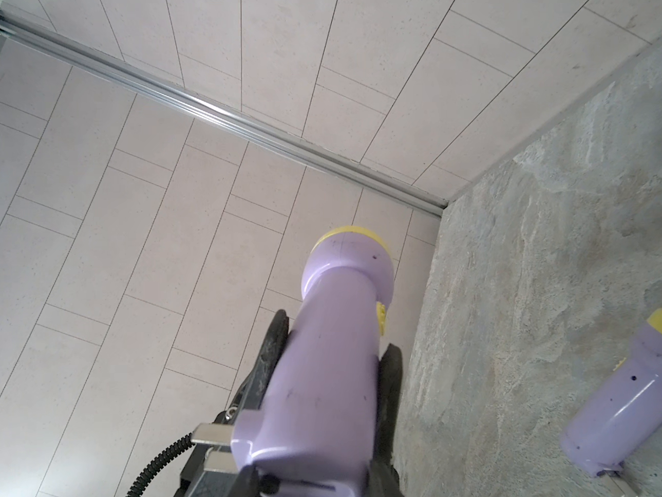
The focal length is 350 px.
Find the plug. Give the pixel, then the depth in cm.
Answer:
[246,435], 10.0 cm

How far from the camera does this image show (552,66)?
0.46 m

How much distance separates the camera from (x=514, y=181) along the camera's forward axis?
21.37 inches

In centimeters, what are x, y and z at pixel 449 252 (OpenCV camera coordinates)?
(21.8, 1.0, 66.6)

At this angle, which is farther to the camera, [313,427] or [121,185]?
[121,185]

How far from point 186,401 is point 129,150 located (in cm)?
47.3

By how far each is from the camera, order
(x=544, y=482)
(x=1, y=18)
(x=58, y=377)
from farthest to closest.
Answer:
1. (x=1, y=18)
2. (x=58, y=377)
3. (x=544, y=482)

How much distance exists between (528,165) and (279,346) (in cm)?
51.6

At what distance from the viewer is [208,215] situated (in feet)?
2.27

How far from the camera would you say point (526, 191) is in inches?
20.00

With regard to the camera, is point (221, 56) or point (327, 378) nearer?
point (327, 378)

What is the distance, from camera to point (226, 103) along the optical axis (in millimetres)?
702

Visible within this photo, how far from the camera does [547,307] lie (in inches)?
15.47

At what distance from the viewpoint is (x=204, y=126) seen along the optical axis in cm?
73.2

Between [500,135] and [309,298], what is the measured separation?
1.721ft

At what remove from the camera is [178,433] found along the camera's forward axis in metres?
0.59

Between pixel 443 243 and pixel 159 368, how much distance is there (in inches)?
23.02

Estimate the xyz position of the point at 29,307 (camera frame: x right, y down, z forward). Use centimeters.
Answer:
(-54.6, 9.9, 58.2)
